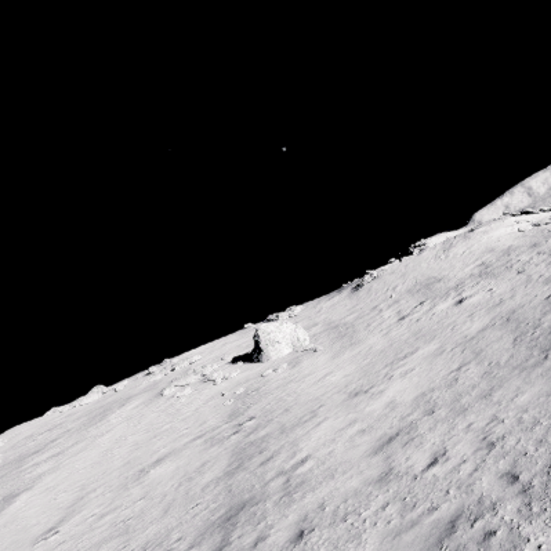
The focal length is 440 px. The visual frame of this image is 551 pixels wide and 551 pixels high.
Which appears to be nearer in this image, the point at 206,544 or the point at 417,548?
the point at 417,548

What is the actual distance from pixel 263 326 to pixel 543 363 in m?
16.9

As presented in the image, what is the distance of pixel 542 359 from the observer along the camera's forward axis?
37.8 ft

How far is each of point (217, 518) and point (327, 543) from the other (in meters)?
4.14

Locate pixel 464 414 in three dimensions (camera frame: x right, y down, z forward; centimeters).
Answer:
(438, 326, 1072)

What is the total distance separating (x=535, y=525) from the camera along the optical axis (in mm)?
6371

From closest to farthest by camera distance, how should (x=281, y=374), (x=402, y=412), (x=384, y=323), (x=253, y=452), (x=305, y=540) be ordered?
(x=305, y=540), (x=402, y=412), (x=253, y=452), (x=281, y=374), (x=384, y=323)

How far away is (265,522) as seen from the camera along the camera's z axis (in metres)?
10.2

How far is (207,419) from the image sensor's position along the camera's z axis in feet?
66.1

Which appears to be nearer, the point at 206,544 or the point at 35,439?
the point at 206,544

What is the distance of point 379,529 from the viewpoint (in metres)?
8.05

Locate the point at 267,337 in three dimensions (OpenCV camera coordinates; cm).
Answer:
(-57, 370, 2633)

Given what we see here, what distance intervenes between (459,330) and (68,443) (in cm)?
2135

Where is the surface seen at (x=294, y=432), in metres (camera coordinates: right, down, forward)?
(0.59, 5.20, 14.82)

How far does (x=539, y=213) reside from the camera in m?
41.1

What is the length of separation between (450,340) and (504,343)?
2.73 m

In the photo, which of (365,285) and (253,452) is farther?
(365,285)

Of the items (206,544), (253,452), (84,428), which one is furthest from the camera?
(84,428)

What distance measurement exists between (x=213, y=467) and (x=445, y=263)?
25.1 metres

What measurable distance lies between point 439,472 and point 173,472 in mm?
10295

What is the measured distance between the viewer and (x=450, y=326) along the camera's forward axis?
60.2 ft

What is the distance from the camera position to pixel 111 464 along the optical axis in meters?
19.2

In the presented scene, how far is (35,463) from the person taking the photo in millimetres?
23473
